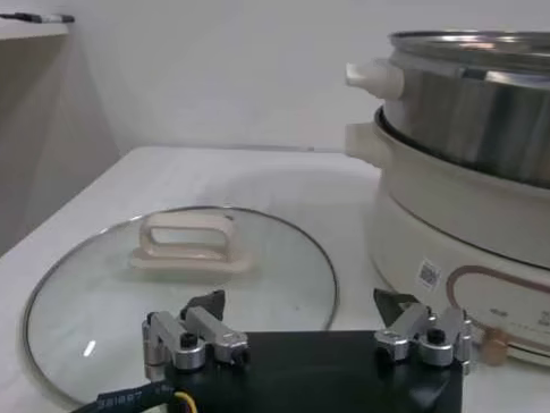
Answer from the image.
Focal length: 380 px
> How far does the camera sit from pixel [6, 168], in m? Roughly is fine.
0.75 m
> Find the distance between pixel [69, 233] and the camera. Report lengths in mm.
452 mm
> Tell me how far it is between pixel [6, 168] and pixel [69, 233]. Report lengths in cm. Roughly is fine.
43 cm
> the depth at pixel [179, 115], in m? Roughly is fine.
0.69 m
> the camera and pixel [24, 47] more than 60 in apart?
no
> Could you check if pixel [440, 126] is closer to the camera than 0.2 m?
no
